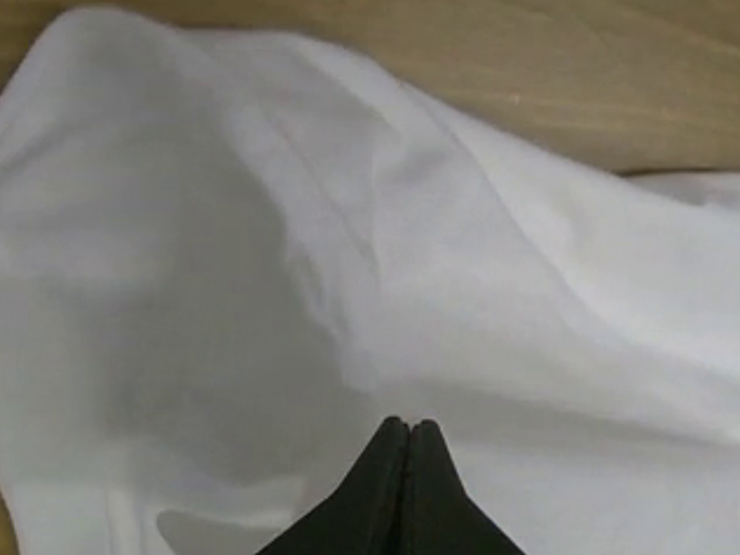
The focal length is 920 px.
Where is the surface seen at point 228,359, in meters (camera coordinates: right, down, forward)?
(-0.034, 0.020, 0.227)

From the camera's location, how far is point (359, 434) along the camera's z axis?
0.798 feet

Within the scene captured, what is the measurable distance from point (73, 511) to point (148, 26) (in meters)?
0.115

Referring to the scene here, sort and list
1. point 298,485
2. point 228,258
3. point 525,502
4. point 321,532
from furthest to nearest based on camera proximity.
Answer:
1. point 525,502
2. point 298,485
3. point 228,258
4. point 321,532

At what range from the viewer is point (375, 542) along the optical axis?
3.67 inches

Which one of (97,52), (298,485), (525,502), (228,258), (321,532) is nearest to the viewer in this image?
(321,532)

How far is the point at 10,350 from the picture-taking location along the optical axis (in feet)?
0.673

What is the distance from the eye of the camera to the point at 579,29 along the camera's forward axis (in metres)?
0.234

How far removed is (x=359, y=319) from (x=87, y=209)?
0.226 ft

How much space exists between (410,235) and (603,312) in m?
0.064

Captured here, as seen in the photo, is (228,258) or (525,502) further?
(525,502)

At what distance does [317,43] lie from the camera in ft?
0.691

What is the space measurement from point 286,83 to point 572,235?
87mm

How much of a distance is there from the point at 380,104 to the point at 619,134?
0.071 meters

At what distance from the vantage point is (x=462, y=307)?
23.9cm

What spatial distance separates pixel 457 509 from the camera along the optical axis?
0.101 meters

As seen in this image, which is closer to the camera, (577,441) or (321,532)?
(321,532)

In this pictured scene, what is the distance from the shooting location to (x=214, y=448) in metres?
0.232

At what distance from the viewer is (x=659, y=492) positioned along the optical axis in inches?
10.84

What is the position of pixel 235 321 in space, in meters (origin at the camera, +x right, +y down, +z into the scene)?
(-0.032, 0.011, 0.225)

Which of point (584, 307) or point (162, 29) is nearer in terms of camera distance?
point (162, 29)

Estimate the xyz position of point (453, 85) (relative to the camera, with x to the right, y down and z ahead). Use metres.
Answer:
(0.021, -0.047, 0.228)

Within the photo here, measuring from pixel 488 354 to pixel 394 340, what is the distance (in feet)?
0.090
